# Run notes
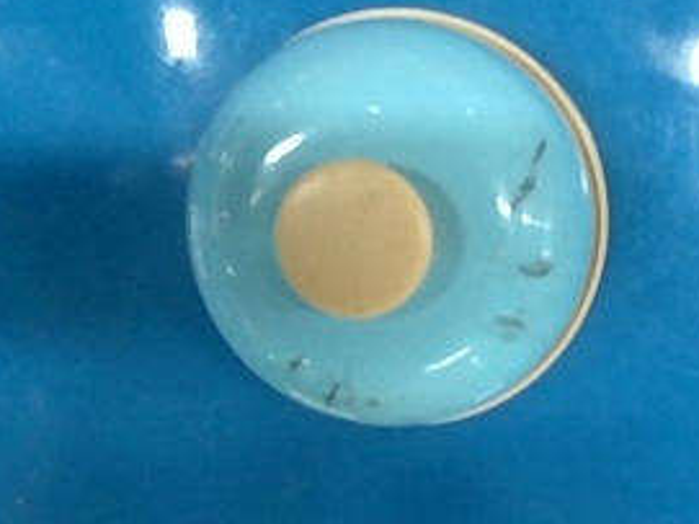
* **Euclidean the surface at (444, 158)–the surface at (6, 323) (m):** 0.096
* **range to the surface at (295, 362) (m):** 0.142
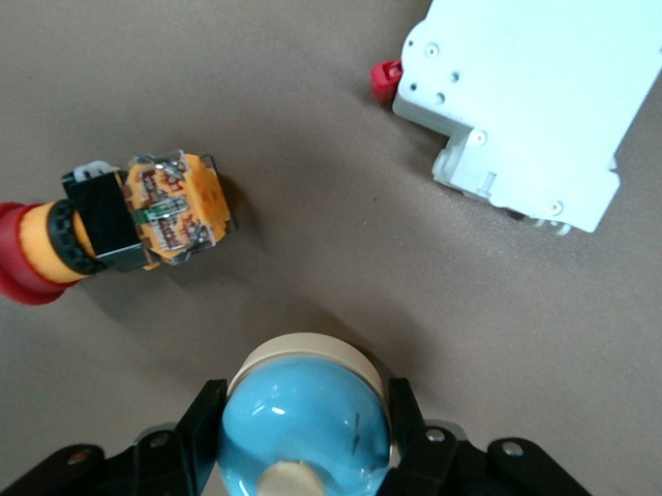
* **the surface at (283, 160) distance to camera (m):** 0.148
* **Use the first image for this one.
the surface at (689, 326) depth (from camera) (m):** 0.160
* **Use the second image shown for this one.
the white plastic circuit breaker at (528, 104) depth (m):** 0.105
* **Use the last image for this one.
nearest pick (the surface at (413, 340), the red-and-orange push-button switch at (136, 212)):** red-and-orange push-button switch at (136, 212)
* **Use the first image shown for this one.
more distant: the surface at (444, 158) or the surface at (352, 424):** surface at (352, 424)
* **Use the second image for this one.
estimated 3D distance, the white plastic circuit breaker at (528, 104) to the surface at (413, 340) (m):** 0.093
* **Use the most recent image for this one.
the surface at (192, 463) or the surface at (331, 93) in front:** surface at (192, 463)
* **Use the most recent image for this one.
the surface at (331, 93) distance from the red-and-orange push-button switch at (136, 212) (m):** 0.078
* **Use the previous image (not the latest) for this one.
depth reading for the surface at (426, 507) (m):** 0.175
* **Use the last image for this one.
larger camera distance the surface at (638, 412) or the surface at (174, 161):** surface at (638, 412)
